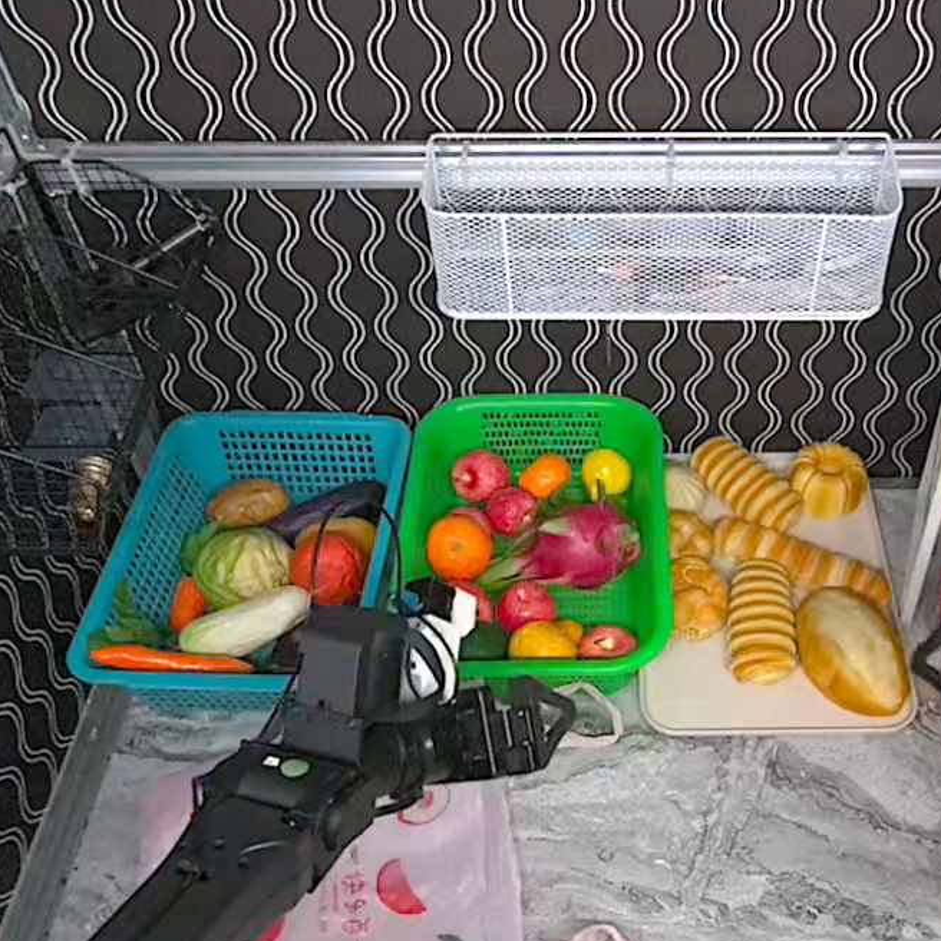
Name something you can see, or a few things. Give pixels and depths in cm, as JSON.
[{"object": "green cabbage", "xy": [227, 568], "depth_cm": 104.4}, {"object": "red apple", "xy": [481, 476], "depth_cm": 117.4}, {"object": "white radish", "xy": [271, 616], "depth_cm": 102.7}, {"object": "yellow lemon", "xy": [601, 472], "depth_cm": 117.6}, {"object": "purple eggplant", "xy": [363, 498], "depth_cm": 116.0}, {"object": "white steamed bun", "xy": [686, 482], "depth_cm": 117.9}]
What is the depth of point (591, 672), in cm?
100.6
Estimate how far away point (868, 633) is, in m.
1.02
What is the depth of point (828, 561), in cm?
112.0
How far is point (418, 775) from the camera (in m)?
0.71
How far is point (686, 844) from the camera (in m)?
0.96
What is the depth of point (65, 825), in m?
1.01
